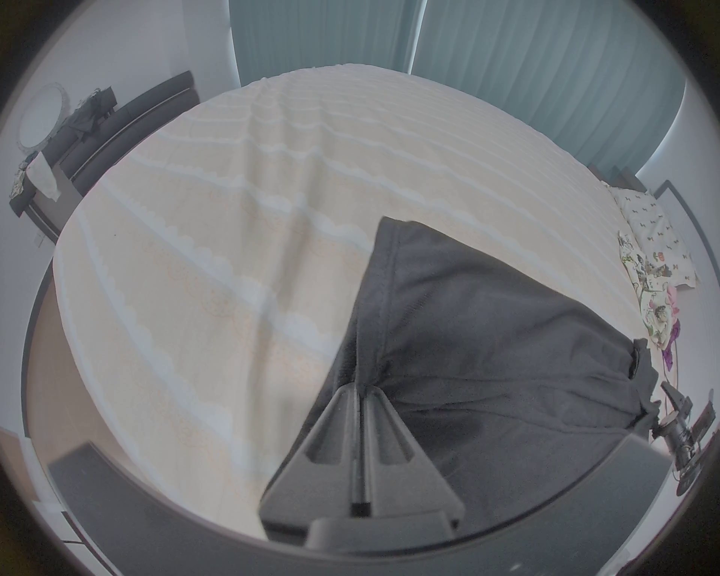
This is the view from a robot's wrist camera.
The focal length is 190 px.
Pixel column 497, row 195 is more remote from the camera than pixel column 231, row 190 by four centimetres.
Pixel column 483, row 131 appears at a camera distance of thirty-two centimetres.
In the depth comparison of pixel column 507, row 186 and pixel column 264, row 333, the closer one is pixel column 264, row 333.
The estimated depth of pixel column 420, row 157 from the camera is twenty-one centimetres.
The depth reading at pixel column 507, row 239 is seventeen centimetres.
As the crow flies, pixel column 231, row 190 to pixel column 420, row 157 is twenty-two centimetres.
